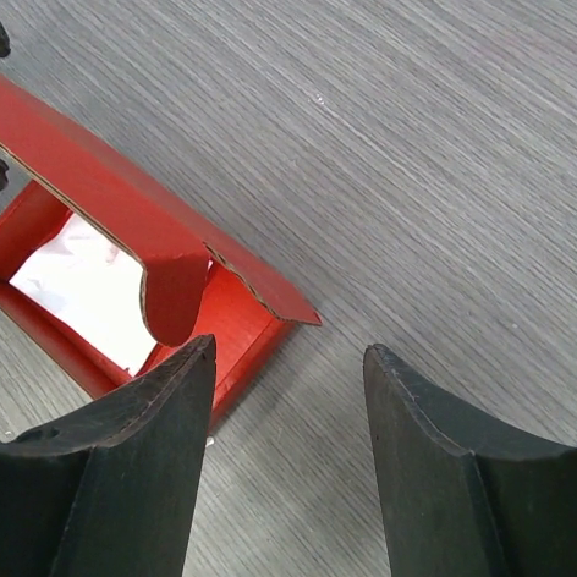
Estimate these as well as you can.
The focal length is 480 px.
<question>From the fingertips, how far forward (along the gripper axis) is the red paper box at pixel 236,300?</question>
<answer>4.8 centimetres ahead.</answer>
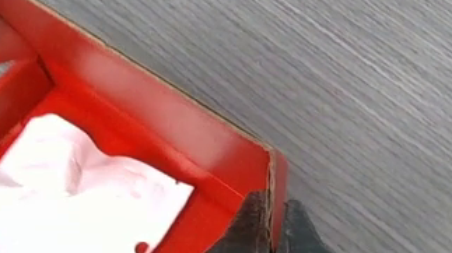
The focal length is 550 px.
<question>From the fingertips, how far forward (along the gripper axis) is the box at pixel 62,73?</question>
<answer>8.0 centimetres ahead.</answer>
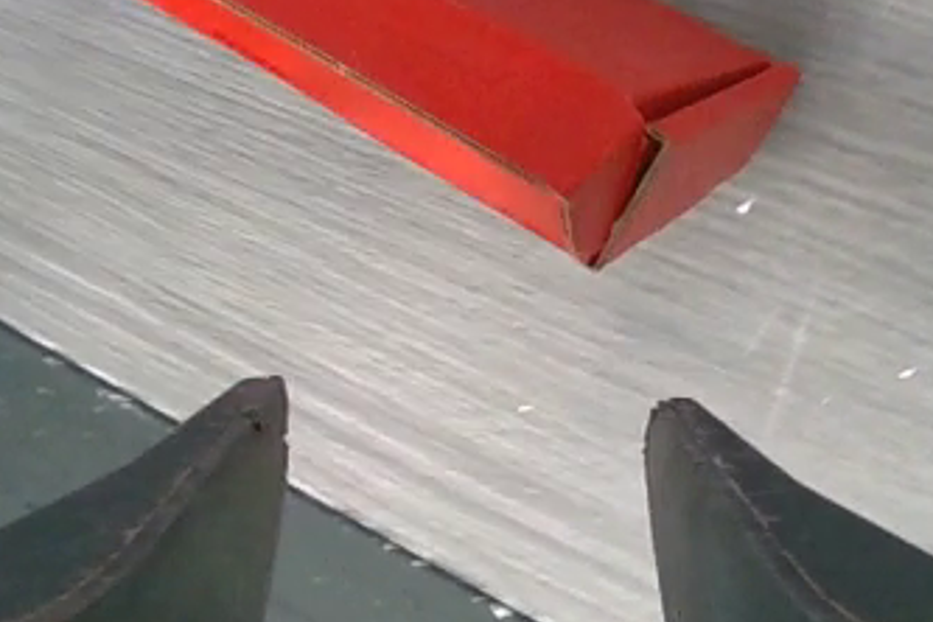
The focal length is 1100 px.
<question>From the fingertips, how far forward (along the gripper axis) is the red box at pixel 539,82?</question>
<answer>4.1 centimetres ahead.</answer>
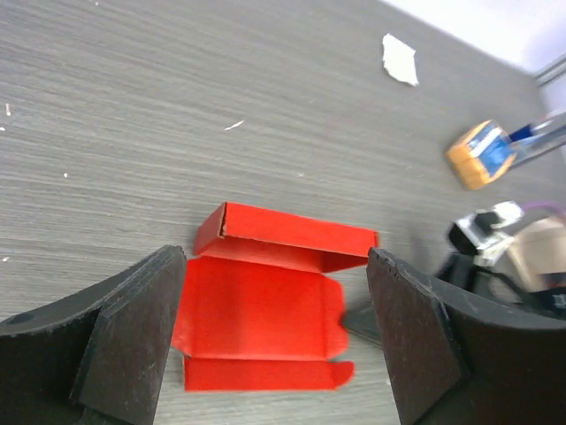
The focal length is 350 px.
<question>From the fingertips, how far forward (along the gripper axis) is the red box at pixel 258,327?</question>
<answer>3.0 centimetres ahead.</answer>
